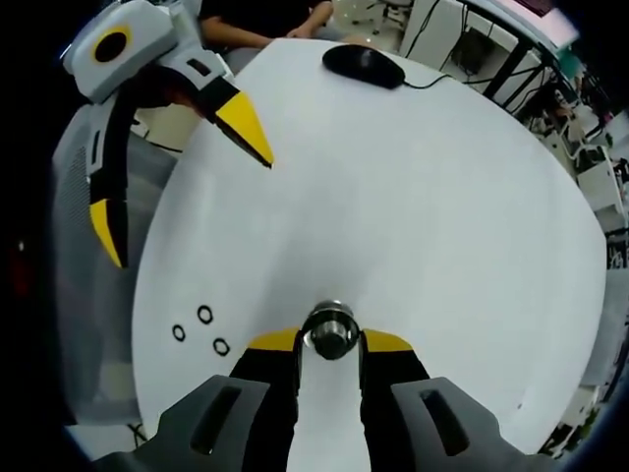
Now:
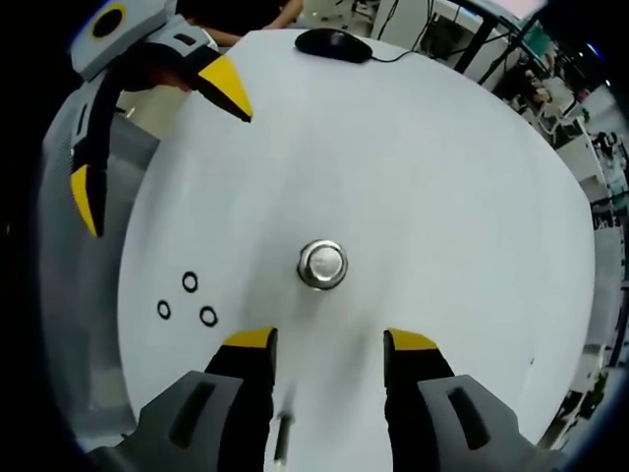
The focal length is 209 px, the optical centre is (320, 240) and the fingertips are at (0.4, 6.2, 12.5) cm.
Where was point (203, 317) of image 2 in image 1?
[217, 347]
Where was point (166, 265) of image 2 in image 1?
[182, 293]
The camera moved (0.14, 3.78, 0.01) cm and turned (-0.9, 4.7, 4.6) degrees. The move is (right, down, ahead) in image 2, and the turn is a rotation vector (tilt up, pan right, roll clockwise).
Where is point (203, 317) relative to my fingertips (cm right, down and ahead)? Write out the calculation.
Match in image 1: (217, 347)
Lens distortion: too large to triangulate
Depth ≈ 15.3 cm
Right of the camera ≈ -10.2 cm
Down from the camera ≈ 6.7 cm
From the fingertips = (right, down, depth) − fingertips = (-10.2, 6.7, 15.3) − (0.4, 6.2, 12.5) = (-10.6, 0.5, 2.8) cm
Would closing now pinch that exact spot? no
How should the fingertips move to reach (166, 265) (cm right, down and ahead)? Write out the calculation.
Match in image 1: (182, 293)
Lens distortion: too large to triangulate
Depth ≈ 15.8 cm
Right of the camera ≈ -14.6 cm
Down from the camera ≈ 2.3 cm
From the fingertips = (right, down, depth) − fingertips = (-14.6, 2.3, 15.8) − (0.4, 6.2, 12.5) = (-15.0, -3.9, 3.3) cm
Would closing now pinch that exact spot? no
